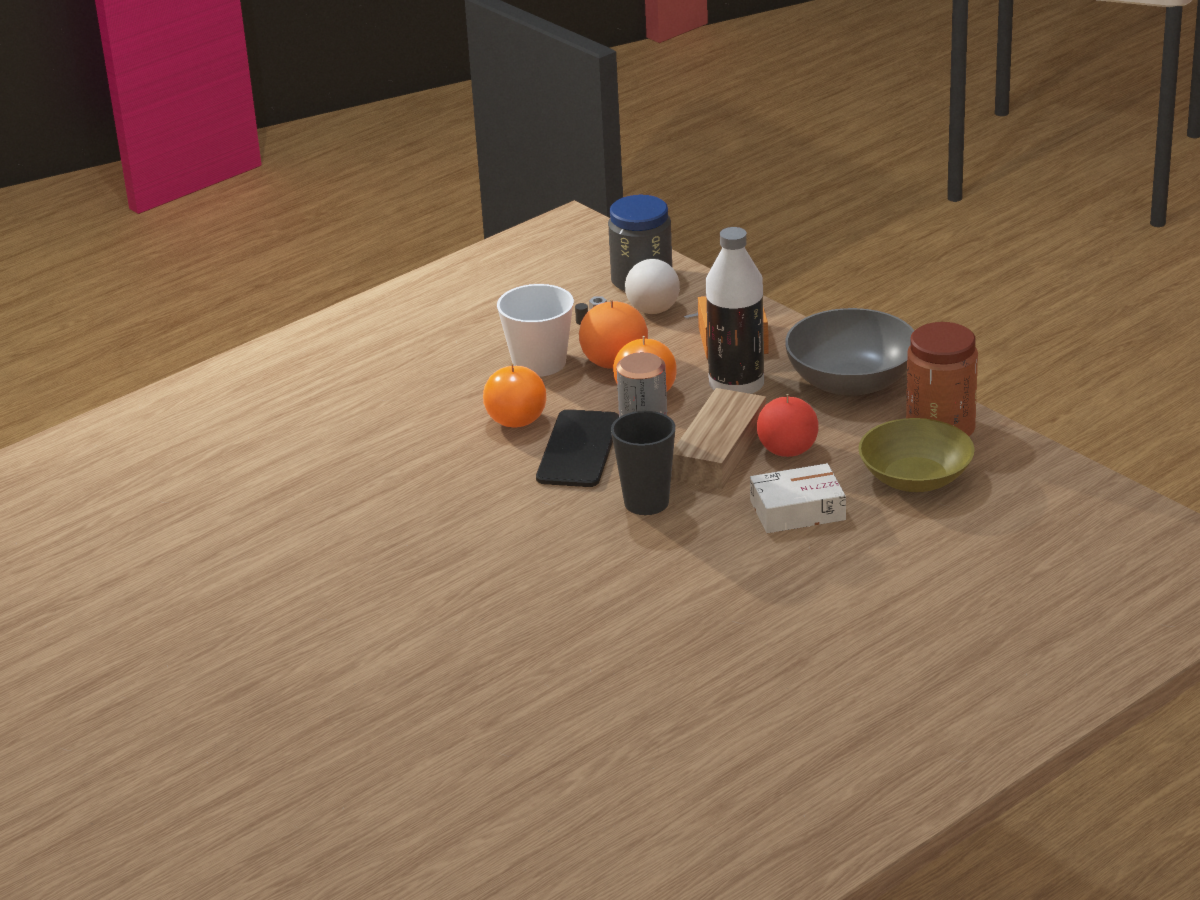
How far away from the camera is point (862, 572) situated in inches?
106.80

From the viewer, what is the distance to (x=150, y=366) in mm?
4516

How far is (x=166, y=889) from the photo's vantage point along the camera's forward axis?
2.353m

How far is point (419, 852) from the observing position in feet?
7.804

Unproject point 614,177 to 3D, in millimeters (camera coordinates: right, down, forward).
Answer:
(23, -440, 4208)

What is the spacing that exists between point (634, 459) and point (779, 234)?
82.58 inches

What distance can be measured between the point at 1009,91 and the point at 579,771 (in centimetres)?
299.8

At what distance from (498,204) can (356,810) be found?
7.131ft

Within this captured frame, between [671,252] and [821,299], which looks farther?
[821,299]

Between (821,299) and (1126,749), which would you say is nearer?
(1126,749)

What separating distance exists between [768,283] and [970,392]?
1.797 meters

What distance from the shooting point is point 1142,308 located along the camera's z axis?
4.520 metres

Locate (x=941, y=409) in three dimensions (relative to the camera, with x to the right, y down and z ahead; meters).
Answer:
(0.377, -0.045, 2.877)

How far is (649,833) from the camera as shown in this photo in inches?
93.92

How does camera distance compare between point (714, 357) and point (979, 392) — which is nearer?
point (714, 357)

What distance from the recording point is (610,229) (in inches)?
126.04

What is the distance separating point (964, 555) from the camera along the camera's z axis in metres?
2.730
